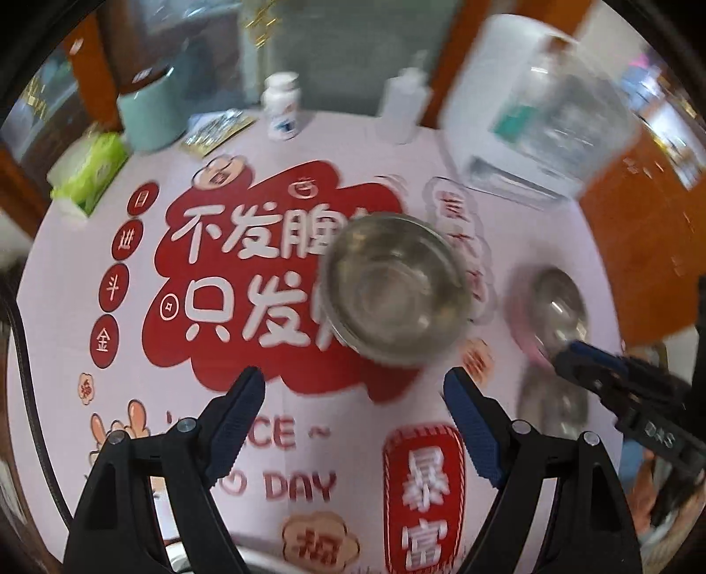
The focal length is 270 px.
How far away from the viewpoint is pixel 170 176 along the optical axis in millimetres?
299

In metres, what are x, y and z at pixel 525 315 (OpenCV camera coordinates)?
(0.186, 0.017, 0.248)

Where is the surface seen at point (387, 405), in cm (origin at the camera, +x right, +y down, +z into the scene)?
(3.5, 10.4, 25.3)

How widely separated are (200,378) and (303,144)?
0.34m

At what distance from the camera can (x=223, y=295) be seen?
0.858ft

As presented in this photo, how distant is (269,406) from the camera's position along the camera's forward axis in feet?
0.77

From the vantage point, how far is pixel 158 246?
265mm

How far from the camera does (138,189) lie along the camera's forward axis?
285 millimetres

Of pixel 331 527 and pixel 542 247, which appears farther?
pixel 542 247

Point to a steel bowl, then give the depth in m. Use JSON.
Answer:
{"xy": [397, 287], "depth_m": 0.289}

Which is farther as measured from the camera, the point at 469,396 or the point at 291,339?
the point at 291,339

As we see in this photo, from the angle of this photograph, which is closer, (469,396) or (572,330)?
(469,396)

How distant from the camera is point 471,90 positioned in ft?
0.86

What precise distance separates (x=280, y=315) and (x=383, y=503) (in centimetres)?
22.2

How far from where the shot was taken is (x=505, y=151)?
0.876 feet

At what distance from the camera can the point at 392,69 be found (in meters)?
0.34

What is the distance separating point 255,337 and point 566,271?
487 millimetres

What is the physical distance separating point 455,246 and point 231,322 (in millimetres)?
280
